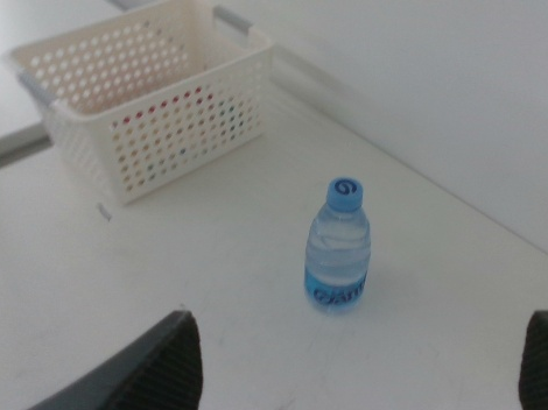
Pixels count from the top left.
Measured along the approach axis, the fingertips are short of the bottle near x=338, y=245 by 33.2 centimeters.
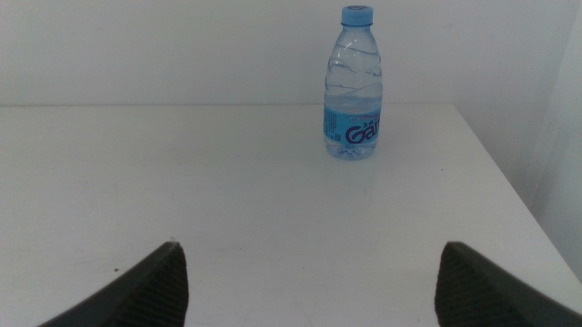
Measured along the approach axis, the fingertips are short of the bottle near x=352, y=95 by 33.9 centimeters.
